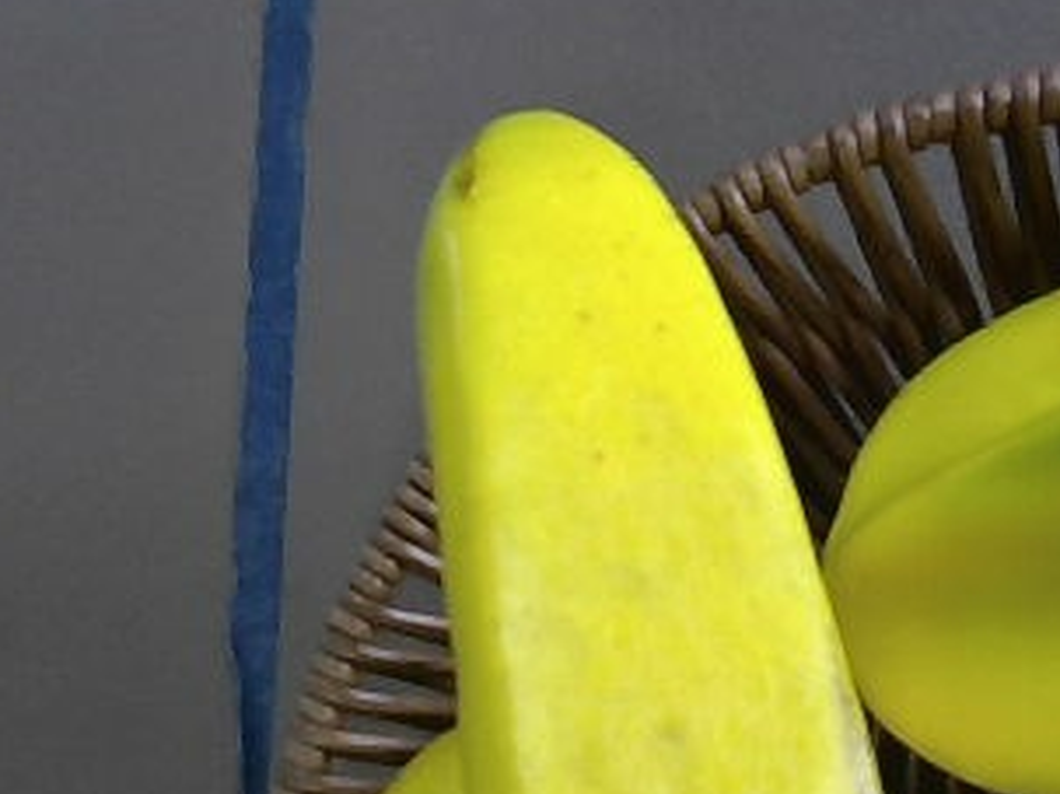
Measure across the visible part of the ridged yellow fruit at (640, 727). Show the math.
Real span ≈ 3.0 cm
Opposite edges: (465, 754), (852, 696)
Apparent span = √((852 − 465)² + (754 − 696)²) = 391 px
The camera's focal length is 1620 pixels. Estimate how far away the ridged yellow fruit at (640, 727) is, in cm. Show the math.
Depth = focal length × real span ÷ apparent span = 1620 × 3.0 ÷ 391 = 12.4 cm
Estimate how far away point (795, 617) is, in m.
0.124
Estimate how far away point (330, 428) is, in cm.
27.8
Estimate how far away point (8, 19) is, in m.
0.309
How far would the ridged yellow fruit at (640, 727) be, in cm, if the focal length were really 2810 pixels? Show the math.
Depth = focal length × real span ÷ apparent span = 2810 × 3.0 ÷ 391 = 21.6 cm
